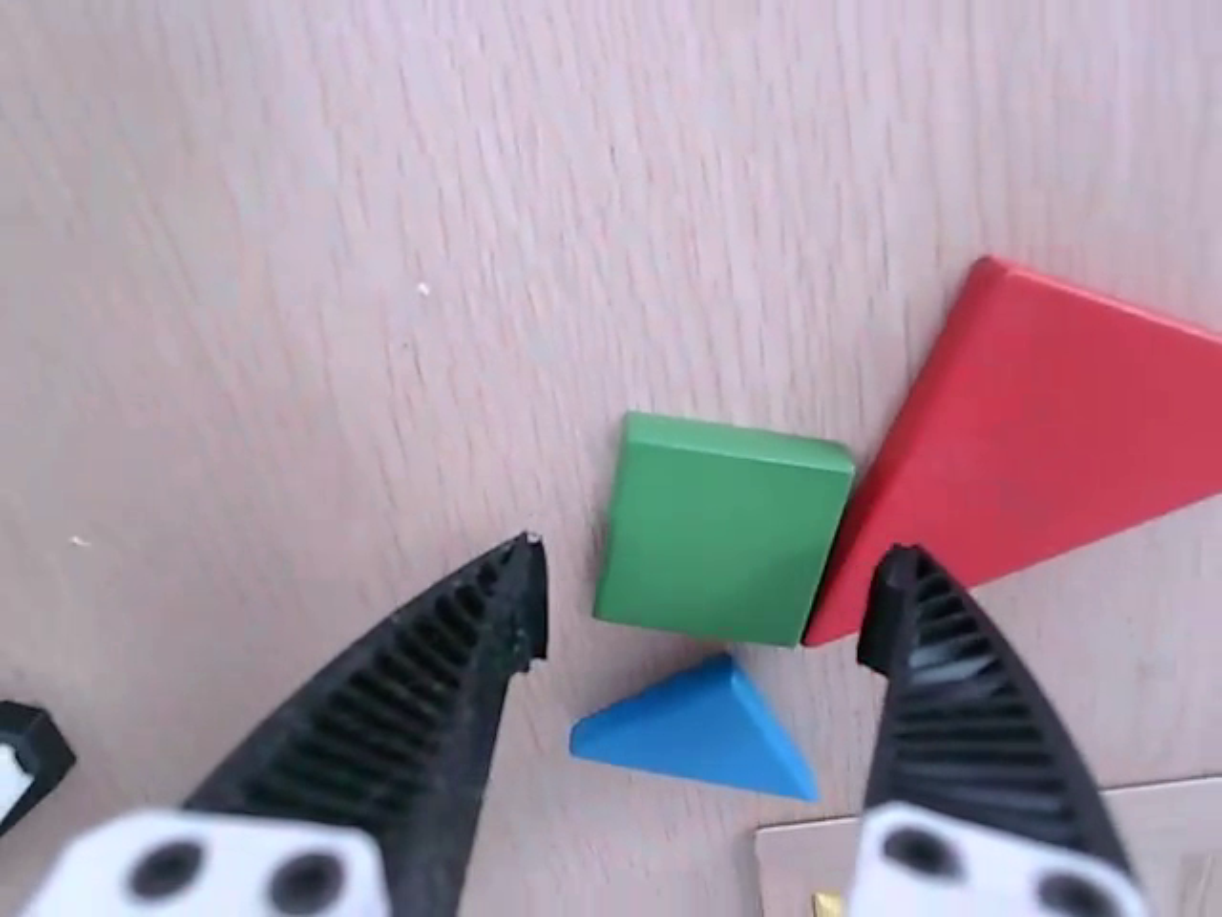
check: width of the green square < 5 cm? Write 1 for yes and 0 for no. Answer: 1
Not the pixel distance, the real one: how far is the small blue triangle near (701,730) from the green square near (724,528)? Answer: 4 cm
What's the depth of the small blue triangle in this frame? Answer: 16 cm
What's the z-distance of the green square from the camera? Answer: 14 cm
